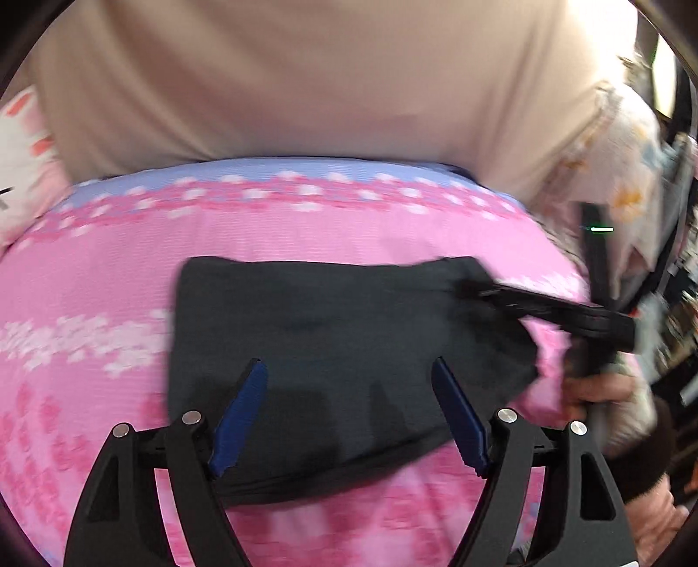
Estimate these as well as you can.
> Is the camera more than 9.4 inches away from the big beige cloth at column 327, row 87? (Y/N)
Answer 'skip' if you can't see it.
Y.
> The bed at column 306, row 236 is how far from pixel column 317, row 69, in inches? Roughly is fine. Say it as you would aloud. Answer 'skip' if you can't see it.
Eleven inches.
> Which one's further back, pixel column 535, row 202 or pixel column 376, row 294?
Pixel column 535, row 202.
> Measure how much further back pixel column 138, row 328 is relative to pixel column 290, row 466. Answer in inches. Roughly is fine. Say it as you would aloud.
Two inches.
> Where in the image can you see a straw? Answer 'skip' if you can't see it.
skip
